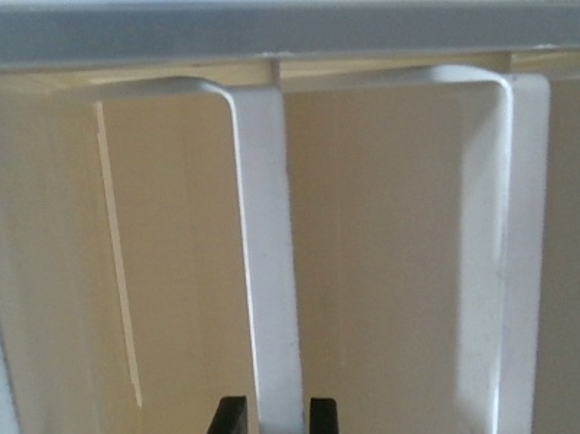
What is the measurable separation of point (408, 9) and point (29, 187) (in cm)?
10.1

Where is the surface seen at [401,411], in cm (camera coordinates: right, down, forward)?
(4.2, 7.4, 20.8)

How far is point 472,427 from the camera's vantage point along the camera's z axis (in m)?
0.168

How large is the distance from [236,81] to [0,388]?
83 millimetres

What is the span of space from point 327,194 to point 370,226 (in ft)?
0.072

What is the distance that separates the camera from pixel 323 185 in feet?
0.718

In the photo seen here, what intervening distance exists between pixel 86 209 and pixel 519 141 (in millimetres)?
148

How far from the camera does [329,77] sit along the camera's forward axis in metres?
0.137

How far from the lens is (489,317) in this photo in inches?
6.07

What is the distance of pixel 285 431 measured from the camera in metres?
0.136

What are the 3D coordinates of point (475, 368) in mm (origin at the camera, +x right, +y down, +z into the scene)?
(55, 45, 164)

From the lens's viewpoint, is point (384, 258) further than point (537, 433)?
No

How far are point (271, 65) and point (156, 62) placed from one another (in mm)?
25

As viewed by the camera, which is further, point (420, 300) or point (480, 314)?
point (420, 300)

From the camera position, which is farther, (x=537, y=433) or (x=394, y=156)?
(x=537, y=433)

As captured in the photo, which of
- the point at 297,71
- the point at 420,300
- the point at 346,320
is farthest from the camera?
the point at 346,320

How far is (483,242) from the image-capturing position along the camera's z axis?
0.508 feet

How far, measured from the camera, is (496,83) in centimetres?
14.0

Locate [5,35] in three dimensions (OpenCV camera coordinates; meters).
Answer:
(-0.053, -0.034, 0.107)

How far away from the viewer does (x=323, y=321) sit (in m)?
0.230

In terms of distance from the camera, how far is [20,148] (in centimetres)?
13.7

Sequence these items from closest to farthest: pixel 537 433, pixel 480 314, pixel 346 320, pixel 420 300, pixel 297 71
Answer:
pixel 297 71
pixel 480 314
pixel 420 300
pixel 346 320
pixel 537 433

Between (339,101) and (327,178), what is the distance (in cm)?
3.0
